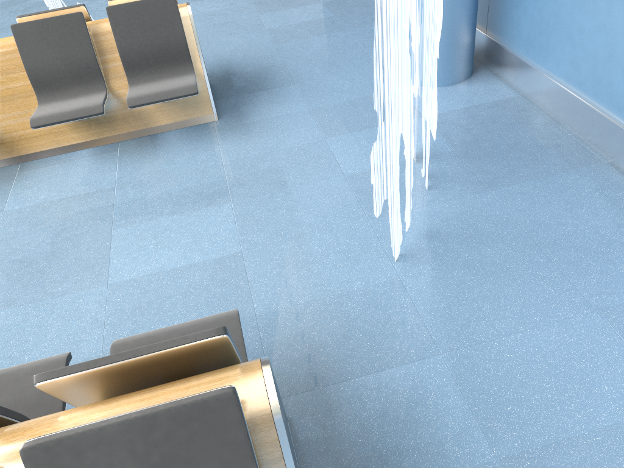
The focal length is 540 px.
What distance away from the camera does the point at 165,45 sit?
12.9 ft

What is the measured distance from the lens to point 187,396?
4.12 ft

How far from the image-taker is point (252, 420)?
1.35m

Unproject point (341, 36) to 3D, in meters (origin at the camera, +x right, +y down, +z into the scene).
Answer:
(0.29, -1.93, 5.28)

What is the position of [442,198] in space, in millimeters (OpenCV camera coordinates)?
(762, -208, 3150)

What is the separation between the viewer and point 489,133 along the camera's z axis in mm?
3634

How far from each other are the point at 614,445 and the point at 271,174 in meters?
2.40

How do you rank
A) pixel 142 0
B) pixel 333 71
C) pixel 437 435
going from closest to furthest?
pixel 437 435
pixel 142 0
pixel 333 71

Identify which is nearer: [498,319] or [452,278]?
[498,319]

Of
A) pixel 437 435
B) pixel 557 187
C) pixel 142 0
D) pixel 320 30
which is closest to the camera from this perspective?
pixel 437 435

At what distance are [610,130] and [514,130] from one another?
61 cm

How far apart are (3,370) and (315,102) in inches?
118

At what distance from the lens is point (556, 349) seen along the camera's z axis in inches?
89.6

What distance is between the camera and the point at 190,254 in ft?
9.92

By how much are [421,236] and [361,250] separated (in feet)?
1.11

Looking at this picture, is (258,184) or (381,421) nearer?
(381,421)

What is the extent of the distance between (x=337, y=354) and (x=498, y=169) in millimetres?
1668

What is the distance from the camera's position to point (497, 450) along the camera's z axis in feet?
6.49

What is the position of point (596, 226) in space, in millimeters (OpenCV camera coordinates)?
(1487, -40, 2821)

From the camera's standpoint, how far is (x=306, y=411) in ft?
7.19

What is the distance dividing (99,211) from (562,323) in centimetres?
274

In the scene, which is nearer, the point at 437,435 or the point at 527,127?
the point at 437,435

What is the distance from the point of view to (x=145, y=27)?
3872 mm
